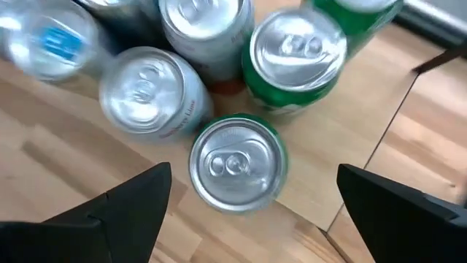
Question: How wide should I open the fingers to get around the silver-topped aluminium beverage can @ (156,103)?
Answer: Looks like 6.0 cm.

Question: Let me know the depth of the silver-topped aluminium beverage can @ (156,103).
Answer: That's 14.6 cm.

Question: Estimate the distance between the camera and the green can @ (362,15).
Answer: Looks like 14.2 cm.

